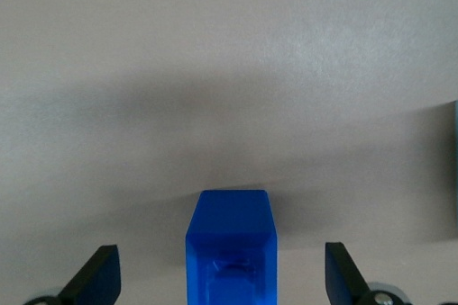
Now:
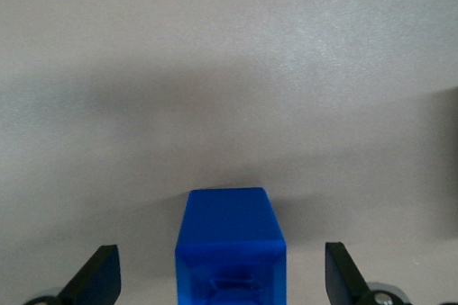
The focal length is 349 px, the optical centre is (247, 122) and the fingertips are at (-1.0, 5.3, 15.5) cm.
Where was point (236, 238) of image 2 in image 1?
[236, 229]
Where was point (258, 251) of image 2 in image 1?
[255, 240]
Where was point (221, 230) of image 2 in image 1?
[225, 222]
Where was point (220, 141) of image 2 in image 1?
[228, 148]
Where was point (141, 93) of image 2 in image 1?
[161, 104]
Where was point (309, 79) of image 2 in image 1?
[307, 96]
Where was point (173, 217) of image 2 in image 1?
[186, 213]
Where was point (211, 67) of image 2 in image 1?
[221, 83]
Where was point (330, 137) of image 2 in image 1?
[325, 147]
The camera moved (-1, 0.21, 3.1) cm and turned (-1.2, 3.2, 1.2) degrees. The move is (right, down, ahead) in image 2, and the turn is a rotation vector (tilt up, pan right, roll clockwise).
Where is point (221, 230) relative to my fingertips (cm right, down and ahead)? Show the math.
Same point in image 1: (225, 222)
Lens distortion: small
Corrected for the turn = (225, 222) rotated by (1.2, -3.2, -1.2) degrees = (208, 215)
Shift in y = 215 - 230 = -15 px
Pixels from centre = 215 - 122 = 93 px
Depth = (focal length × move down - pixels from centre × move ahead) / shift = (349 × 0.21 - 93 × 3.1) / (-15) = (73.29 - 288.3) / (-15) = -215.01 / (-15) = 14.3 cm
Right of the camera = (x - centre x) × depth / focal length = (221 - 247) × 14.3 / 349 = -1.1 cm
Down from the camera = (y - centre y) × depth / focal length = (230 - 122) × 14.3 / 349 = 4.4 cm
From the fingertips = (right, down, depth) - fingertips = (-1.1, 4.4, 14.3) - (-1.0, 5.3, 15.5) = (-0.1, -0.9, -1.2) cm
Would closing now pinch that exact spot? yes
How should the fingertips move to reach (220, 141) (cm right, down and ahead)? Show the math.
Same point in image 1: (228, 148)
Lens distortion: small
Corrected for the turn = (228, 148) rotated by (1.2, -3.2, -1.2) degrees = (209, 141)
Shift in x = 209 - 220 = -11 px
Pixels from centre = 209 - 247 = -38 px
Depth = (focal length × move right - pixels from centre × move ahead) / shift = (349 × (-1) - (-38) × 3.1) / (-11) = (-349 - (-117.8)) / (-11) = -231.2 / (-11) = 21.0 cm
Right of the camera = (x - centre x) × depth / focal length = (220 - 247) × 21.0 / 349 = -1.6 cm
Down from the camera = (y - centre y) × depth / focal length = (141 - 122) × 21.0 / 349 = 1.1 cm
From the fingertips = (right, down, depth) - fingertips = (-1.6, 1.1, 21.0) - (-1.0, 5.3, 15.5) = (-0.6, -4.2, 5.5) cm
Would closing now pinch that exact spot? no
